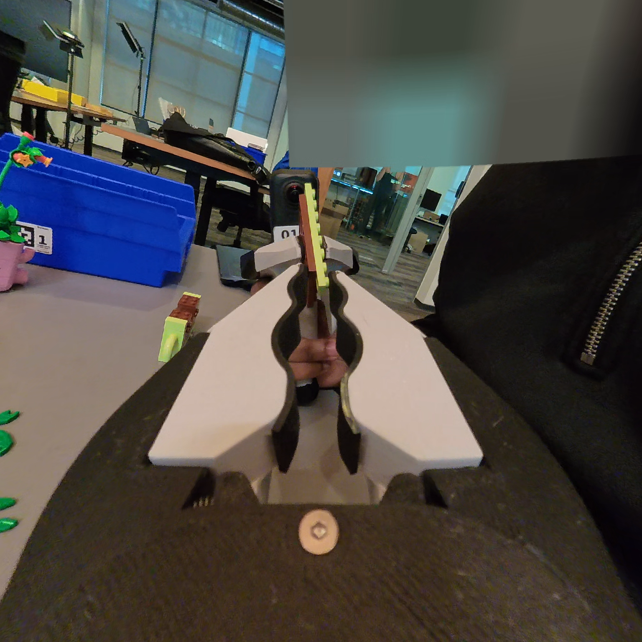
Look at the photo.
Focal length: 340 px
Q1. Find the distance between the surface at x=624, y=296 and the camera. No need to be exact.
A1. about 6 in

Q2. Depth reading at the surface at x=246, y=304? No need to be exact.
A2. about 4 in

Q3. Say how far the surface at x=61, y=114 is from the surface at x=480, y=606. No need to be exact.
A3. about 254 in

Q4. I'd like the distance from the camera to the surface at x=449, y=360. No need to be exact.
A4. about 3 in

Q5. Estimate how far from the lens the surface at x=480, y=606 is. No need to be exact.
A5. about 2 in

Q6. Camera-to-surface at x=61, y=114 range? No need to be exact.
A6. about 178 in

